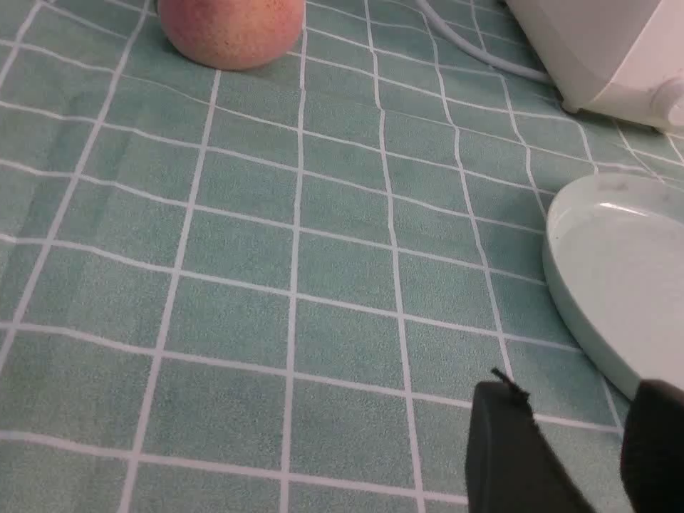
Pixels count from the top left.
Q: How far into the scene is the spot at pixel (603, 60), counting from the camera in meters? Leave out the unit.
A: 0.421
Q: What depth does the camera see the spot at pixel (635, 201) at in meters? Leave out the unit.
A: 0.378
Q: Tell me the distance between the camera and the spot at pixel (258, 118). In meters, please. Leave out the unit.
A: 0.320
Q: What depth would a depth sensor at the camera report for the spot at pixel (234, 425) in meters? Leave out the unit.
A: 0.204
Q: From this vantage point, how far off is the spot at pixel (350, 454) in meters? Leave out the unit.
A: 0.212
